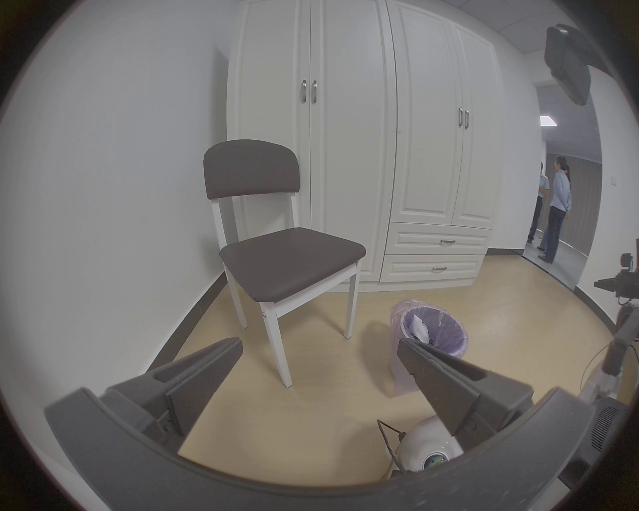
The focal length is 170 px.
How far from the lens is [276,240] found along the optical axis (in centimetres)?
60.4

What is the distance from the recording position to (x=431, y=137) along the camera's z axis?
2.111 feet

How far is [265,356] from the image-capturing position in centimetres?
63.0

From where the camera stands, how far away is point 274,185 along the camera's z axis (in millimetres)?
643

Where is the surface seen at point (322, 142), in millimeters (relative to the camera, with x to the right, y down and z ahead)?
(20, -505, 683)

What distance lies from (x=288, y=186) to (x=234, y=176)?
0.761ft

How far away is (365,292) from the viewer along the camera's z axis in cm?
104.0

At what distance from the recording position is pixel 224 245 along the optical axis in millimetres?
576

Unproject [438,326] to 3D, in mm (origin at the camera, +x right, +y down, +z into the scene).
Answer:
(432, 252, 513)

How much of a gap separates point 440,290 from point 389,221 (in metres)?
0.641

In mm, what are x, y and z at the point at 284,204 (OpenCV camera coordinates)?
(-160, -246, 800)

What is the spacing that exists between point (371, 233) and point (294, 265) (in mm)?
564

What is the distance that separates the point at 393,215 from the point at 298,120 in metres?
0.638

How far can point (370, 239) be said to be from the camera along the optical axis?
0.880m

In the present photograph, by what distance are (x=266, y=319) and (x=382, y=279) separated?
79.3cm

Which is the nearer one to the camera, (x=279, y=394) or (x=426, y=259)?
(x=279, y=394)

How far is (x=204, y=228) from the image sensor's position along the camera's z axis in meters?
0.870

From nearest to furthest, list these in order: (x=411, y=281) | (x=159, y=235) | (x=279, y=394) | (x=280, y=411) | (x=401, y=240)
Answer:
(x=280, y=411) → (x=279, y=394) → (x=159, y=235) → (x=401, y=240) → (x=411, y=281)

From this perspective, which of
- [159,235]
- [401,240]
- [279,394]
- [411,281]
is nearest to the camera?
[279,394]

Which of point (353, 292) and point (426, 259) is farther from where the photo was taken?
point (426, 259)

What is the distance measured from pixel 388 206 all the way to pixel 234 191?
69.2cm

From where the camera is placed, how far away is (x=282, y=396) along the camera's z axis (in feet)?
1.590

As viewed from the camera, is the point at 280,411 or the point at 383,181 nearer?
the point at 280,411
